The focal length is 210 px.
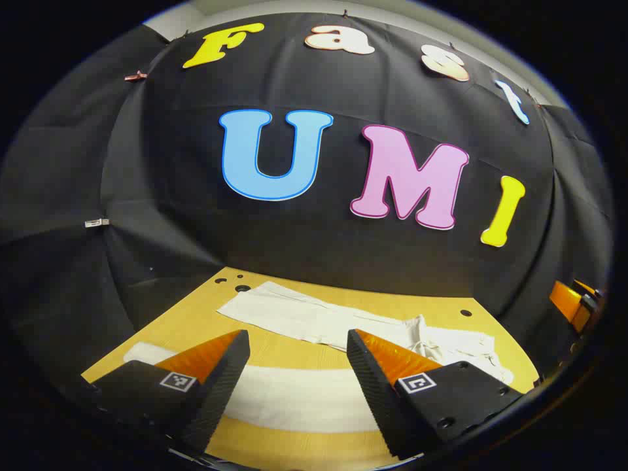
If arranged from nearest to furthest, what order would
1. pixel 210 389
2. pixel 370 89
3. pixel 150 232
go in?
pixel 210 389 → pixel 370 89 → pixel 150 232

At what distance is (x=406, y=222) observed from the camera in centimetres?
55.0

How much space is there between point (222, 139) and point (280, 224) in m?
0.350

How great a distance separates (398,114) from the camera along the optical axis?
0.444 metres

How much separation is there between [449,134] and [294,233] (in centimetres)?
58.4

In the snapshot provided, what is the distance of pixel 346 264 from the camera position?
647mm

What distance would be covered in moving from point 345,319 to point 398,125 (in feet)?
2.032

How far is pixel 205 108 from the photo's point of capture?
0.482 metres

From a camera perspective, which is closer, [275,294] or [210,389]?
[210,389]

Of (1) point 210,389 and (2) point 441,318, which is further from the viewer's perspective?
(2) point 441,318

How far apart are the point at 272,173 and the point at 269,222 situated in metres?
0.172

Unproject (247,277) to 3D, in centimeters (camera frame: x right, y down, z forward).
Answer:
(-24.0, 17.1, 71.7)

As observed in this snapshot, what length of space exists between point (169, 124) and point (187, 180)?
263 mm

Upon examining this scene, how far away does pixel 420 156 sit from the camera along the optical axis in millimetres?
467

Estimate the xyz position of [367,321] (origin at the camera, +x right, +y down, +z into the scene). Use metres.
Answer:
(0.157, 0.276, 0.537)

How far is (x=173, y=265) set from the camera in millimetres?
705

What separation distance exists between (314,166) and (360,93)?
28.3 centimetres

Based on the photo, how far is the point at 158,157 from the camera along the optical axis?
1.819ft

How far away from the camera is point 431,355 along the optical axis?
36.0 centimetres

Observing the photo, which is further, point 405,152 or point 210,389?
point 405,152

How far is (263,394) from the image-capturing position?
0.263m

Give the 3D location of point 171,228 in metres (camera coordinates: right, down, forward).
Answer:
(-0.544, -0.034, 0.670)

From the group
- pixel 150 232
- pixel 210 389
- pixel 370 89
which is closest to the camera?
pixel 210 389
